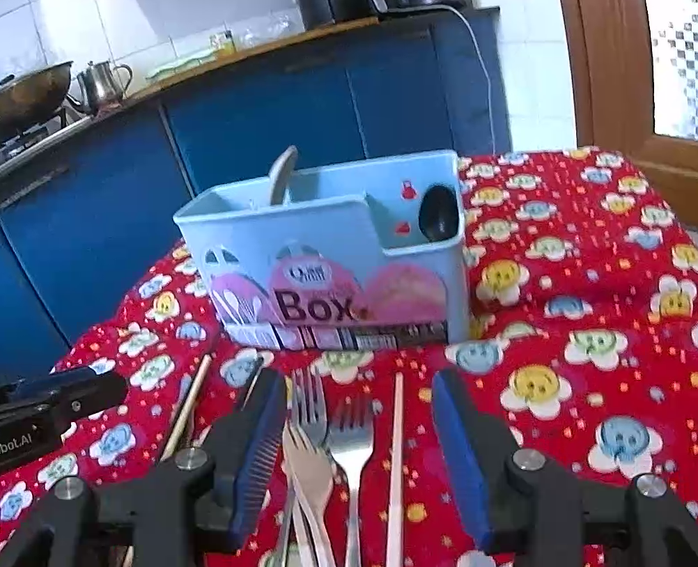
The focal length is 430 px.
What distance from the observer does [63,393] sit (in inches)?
6.46

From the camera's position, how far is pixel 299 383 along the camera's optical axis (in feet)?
0.880

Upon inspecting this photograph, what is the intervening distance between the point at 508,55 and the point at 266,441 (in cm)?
165.3

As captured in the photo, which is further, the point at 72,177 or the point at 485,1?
the point at 485,1

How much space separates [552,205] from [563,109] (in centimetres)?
124.6

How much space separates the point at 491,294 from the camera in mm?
304

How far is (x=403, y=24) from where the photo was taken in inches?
40.40

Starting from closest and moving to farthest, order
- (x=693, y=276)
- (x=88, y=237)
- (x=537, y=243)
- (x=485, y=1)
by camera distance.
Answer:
(x=693, y=276) → (x=537, y=243) → (x=88, y=237) → (x=485, y=1)

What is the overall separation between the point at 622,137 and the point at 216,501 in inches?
62.45

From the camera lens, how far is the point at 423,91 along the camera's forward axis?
1165 mm

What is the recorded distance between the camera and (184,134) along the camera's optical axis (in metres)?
0.764

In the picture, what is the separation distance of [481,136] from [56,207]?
4.370ft

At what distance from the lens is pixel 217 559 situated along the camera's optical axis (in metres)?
0.174

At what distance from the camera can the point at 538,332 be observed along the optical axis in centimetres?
26.7

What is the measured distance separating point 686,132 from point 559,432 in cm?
141.3

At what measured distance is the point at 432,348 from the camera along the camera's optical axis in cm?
26.7

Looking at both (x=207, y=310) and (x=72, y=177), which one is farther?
(x=72, y=177)

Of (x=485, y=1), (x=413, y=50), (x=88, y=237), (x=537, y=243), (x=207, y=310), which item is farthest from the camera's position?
(x=485, y=1)

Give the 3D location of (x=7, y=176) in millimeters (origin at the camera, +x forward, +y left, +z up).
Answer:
(554, 600, 181)

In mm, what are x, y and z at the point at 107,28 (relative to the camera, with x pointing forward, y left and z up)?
(947, 719, 746)

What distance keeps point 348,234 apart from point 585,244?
7.99 inches

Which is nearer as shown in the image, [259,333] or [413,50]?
[259,333]

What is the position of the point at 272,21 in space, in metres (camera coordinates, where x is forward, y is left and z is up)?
(1.279, 0.274, 0.912)
